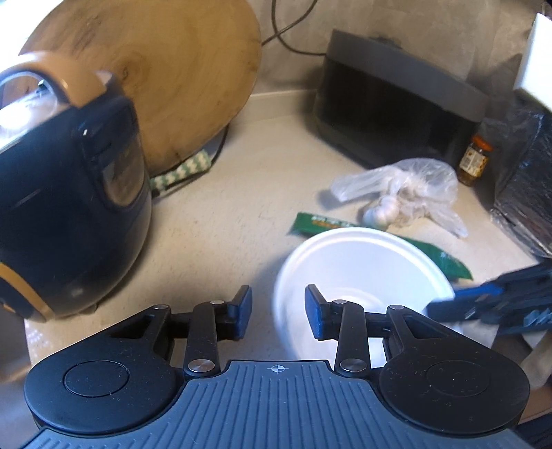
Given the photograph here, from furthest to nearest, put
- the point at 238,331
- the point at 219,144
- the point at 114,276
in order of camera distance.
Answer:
the point at 219,144 → the point at 114,276 → the point at 238,331

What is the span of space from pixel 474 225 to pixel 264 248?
1.304 feet

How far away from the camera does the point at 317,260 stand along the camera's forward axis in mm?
205

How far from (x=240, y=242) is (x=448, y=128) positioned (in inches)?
13.85

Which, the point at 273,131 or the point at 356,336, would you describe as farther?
the point at 273,131

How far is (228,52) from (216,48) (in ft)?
0.06

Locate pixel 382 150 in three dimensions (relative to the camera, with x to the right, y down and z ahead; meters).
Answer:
(0.178, -0.134, 0.395)

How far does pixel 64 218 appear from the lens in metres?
0.12

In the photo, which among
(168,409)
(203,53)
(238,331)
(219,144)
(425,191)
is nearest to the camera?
(168,409)

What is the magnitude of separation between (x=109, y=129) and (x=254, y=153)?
31.9cm

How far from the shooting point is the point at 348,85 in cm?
38.2

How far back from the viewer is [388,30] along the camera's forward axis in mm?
501

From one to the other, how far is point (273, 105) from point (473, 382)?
0.59 meters

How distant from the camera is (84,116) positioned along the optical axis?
0.358 ft

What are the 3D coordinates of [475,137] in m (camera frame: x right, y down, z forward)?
(0.444, -0.208, 0.421)

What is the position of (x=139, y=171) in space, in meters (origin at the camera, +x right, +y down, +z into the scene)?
(-0.109, -0.047, 0.182)

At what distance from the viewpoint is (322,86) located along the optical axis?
17.12 inches

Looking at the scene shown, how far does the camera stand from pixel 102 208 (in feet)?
0.48

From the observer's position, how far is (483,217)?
409mm

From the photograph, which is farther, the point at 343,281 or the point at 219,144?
the point at 219,144

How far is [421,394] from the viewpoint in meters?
0.04

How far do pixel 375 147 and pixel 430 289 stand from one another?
0.944 feet

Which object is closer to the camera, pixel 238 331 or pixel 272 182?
pixel 238 331
